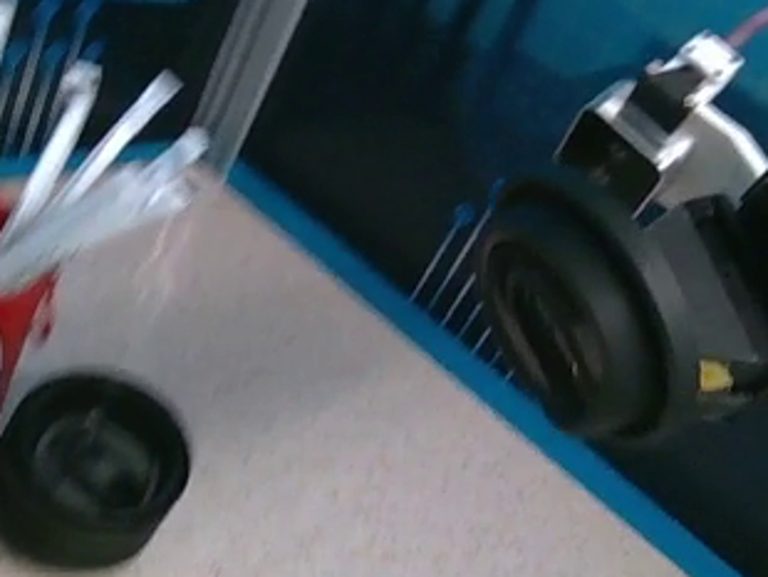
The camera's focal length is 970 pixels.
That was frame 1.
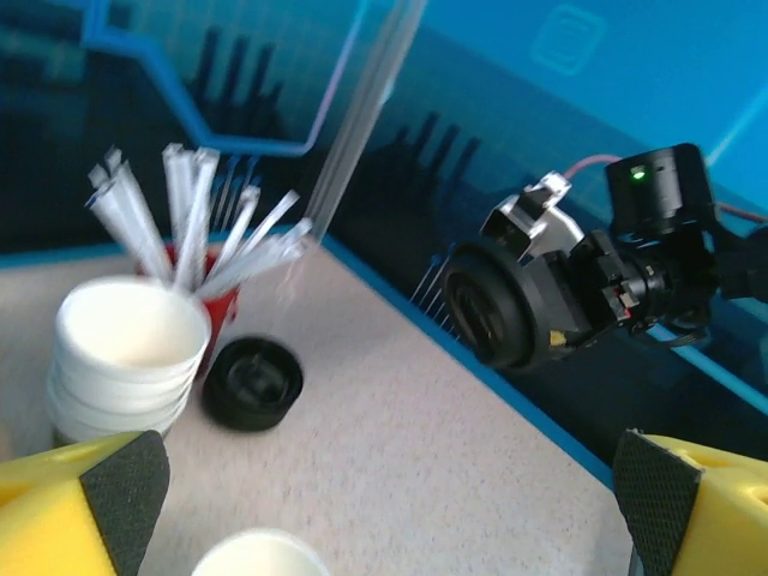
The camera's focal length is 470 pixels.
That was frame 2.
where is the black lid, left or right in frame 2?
left
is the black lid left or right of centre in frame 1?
left
